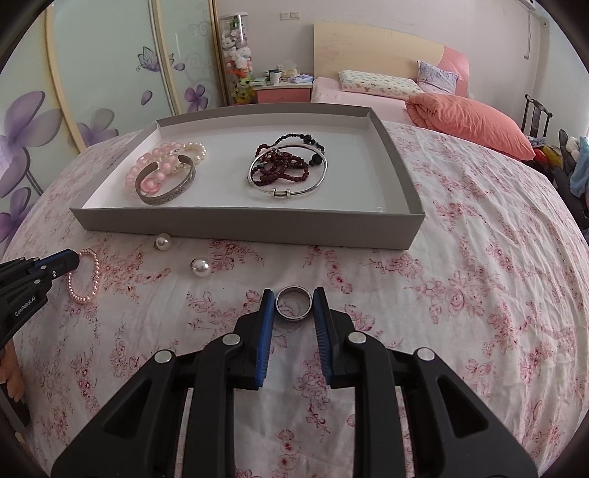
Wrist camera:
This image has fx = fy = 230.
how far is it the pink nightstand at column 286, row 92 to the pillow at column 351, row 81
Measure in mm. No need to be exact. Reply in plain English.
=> Somewhere around 529mm.
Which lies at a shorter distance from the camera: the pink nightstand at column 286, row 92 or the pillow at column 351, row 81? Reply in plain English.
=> the pillow
